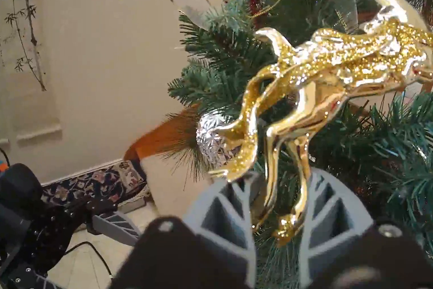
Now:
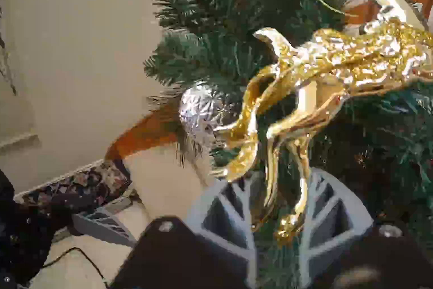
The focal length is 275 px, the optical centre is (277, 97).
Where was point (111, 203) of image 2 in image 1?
[125, 203]
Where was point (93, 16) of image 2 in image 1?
[124, 23]
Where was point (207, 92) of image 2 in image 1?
[222, 118]
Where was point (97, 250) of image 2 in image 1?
[108, 248]
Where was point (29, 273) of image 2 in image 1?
[47, 264]
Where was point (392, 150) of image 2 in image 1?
[383, 186]
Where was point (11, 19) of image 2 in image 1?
[44, 20]
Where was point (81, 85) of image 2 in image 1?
[107, 87]
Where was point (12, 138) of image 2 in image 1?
[36, 132]
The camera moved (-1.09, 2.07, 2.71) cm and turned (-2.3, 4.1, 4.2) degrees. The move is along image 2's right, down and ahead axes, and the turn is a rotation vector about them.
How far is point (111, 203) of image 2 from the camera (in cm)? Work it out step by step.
Same point in image 1: (125, 203)
Lens distortion: too large to triangulate
Depth ≈ 136.9 cm
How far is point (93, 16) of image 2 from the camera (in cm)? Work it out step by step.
Same point in image 1: (124, 23)
Lens distortion: too large to triangulate
Depth ≈ 119.9 cm
